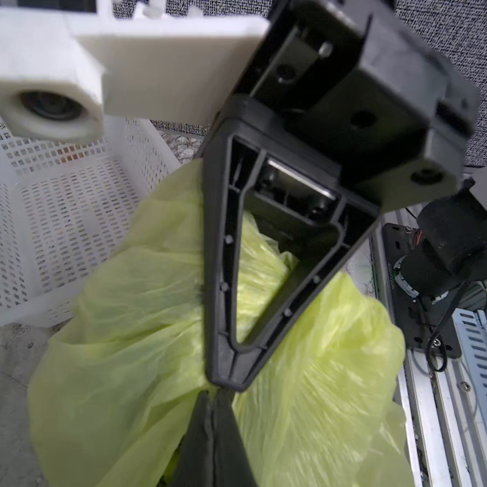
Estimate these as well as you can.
- quick one: gripper goes right, does it move toward the white perforated basket at pixel 40,201? Return JSON.
- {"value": false}
- With fingertips that can travel 0.043 m in a straight line, would the gripper manage to reach the plastic bag at pixel 118,381? Return JSON.
- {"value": true}
- To get to the white perforated basket at pixel 40,201, does the plastic bag at pixel 118,381 need to travel up or down in the frame? Return JSON.
- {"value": "up"}
- To get to the white perforated basket at pixel 40,201, which way along the depth axis does the plastic bag at pixel 118,381 move, closer to the camera or farther from it? Return JSON.
- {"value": "farther"}
